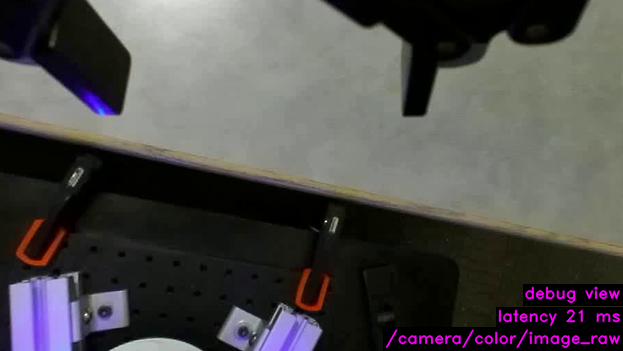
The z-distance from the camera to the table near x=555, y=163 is 58 cm.
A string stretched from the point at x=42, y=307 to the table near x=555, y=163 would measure 55 cm.
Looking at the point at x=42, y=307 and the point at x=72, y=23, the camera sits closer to the point at x=72, y=23.
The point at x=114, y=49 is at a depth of 16 cm.
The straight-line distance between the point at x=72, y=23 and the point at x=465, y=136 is 49 cm.
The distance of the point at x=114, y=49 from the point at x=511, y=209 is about 51 cm.
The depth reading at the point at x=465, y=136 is 56 cm.
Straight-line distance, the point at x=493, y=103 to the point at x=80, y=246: 46 cm.
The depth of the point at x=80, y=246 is 51 cm.
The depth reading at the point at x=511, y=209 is 57 cm.
